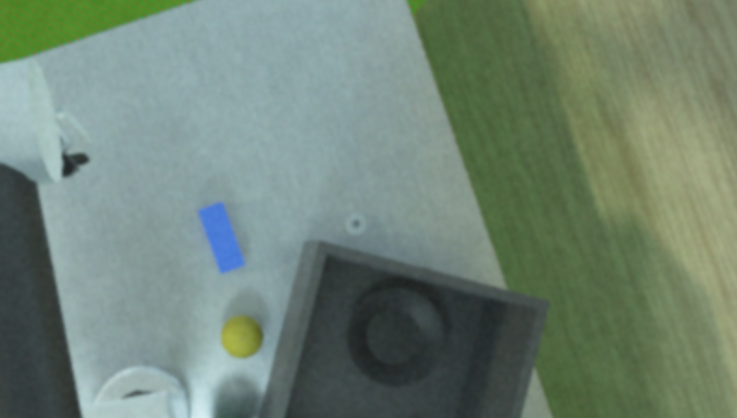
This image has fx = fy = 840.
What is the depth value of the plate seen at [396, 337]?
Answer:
roughly 128 centimetres
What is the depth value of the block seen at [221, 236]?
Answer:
roughly 121 centimetres
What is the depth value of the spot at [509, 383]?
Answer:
roughly 112 centimetres
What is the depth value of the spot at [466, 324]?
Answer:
roughly 131 centimetres
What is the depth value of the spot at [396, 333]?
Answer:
roughly 128 centimetres
